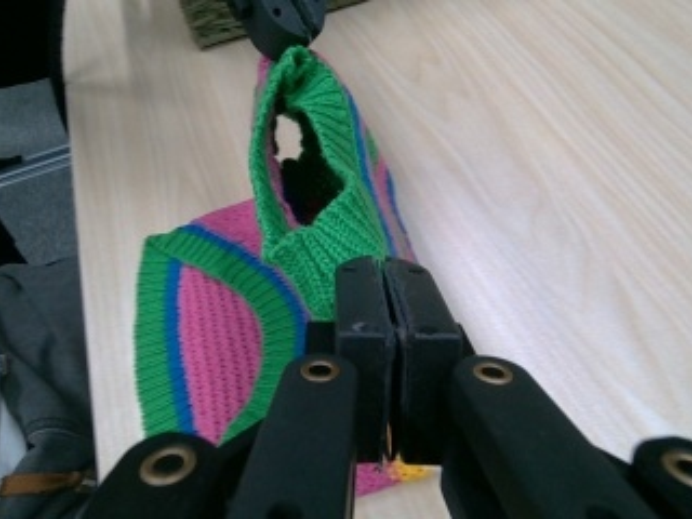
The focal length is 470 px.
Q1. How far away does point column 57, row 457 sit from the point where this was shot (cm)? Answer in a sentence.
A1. I'd say 29.8 centimeters.

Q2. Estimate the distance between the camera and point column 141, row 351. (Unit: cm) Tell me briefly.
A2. Depth: 23.4 centimeters.

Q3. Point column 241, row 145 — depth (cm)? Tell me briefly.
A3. Around 30.2 centimeters.

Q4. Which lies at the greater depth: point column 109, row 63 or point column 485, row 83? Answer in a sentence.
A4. The farther one is point column 109, row 63.

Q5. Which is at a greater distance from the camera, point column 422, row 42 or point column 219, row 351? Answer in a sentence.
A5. Point column 422, row 42 sits farther back.

